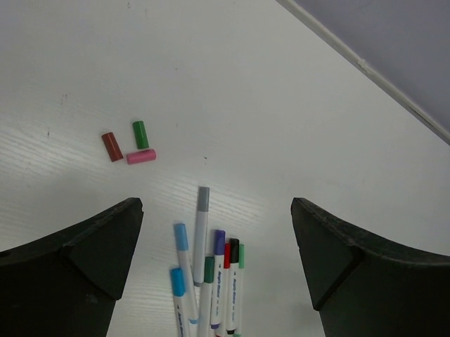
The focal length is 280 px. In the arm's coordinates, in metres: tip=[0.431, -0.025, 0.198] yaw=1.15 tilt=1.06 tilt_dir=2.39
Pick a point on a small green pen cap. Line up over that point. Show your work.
Small green pen cap: pixel (138, 126)
Going straight down, the gripper lands at: (141, 198)
Error right in the image ≈ -0.007 m
Error up in the image ≈ 0.080 m
Image right, in the arm's axes = (cos(yaw), sin(yaw)) = (cos(1.15), sin(1.15)) = (0.408, 0.913)
Image up, in the arm's axes = (-sin(yaw), cos(yaw)) = (-0.913, 0.408)
Move = error right × image right + error up × image up = -0.007 × (0.408, 0.913) + 0.080 × (-0.913, 0.408) = (-0.076, 0.026) m
New position = tip + move = (0.431, -0.025) + (-0.076, 0.026) = (0.355, 0.001) m
Length of the move = √((-0.076)² + 0.026²) = 0.080 m
Already lined up (within 0.02 m)? 0.080 ≥ 0.02, so no
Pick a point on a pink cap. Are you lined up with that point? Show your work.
Pink cap: pixel (138, 157)
Going straight down, the gripper lands at: (141, 198)
Error right in the image ≈ -0.006 m
Error up in the image ≈ 0.045 m
Image right, in the arm's axes = (cos(yaw), sin(yaw)) = (cos(1.15), sin(1.15)) = (0.408, 0.913)
Image up, in the arm's axes = (-sin(yaw), cos(yaw)) = (-0.913, 0.408)
Move = error right × image right + error up × image up = -0.006 × (0.408, 0.913) + 0.045 × (-0.913, 0.408) = (-0.044, 0.013) m
New position = tip + move = (0.431, -0.025) + (-0.044, 0.013) = (0.387, -0.012) m
Length of the move = √((-0.044)² + 0.013²) = 0.046 m
Lined up (within 0.02 m)? 0.046 ≥ 0.02, so no
